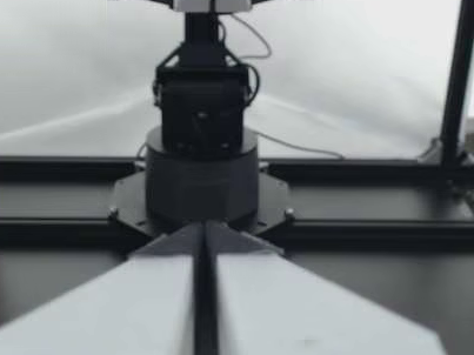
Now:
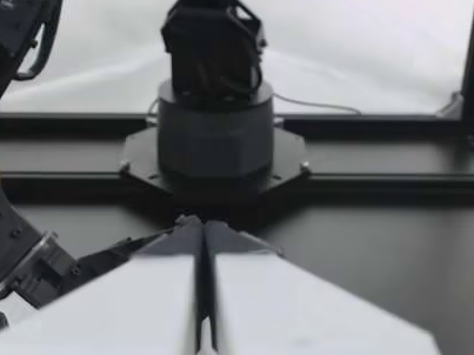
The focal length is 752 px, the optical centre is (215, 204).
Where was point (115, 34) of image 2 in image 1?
[105, 79]
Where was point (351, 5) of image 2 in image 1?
[333, 52]
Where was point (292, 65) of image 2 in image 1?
[277, 109]
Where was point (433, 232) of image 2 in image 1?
[413, 278]
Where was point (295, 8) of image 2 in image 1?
[280, 55]
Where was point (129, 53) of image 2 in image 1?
[118, 97]
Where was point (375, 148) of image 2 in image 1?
[358, 193]
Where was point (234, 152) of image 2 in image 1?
[220, 199]
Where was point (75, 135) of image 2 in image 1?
[65, 179]
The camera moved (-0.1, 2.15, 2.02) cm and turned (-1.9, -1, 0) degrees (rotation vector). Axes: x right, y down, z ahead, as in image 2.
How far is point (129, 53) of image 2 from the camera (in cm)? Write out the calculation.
Match in image 1: (118, 97)
Lens distortion: small
Corrected for the turn = (118, 97) rotated by (1.9, 1, 0) degrees = (131, 72)
Shift in y = 72 − 53 = 19 px
Pixels from centre = 72 − 204 = -132 px
Depth = (focal length × move down − pixels from centre × move ahead) / shift = (752 × 2.15 − (-132) × 2.02) / 19 = (1616.8 − (-266.64)) / 19 = 1883.44 / 19 = 99.1 cm
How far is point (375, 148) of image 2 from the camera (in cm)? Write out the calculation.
Match in image 1: (358, 193)
Lens distortion: small
Corrected for the turn = (358, 193) rotated by (1.9, 1, 0) degrees = (372, 168)
Shift in y = 168 − 148 = 20 px
Pixels from centre = 168 − 204 = -36 px
Depth = (focal length × move down − pixels from centre × move ahead) / shift = (752 × 2.15 − (-36) × 2.02) / 20 = (1616.8 − (-72.72)) / 20 = 1689.52 / 20 = 84.5 cm
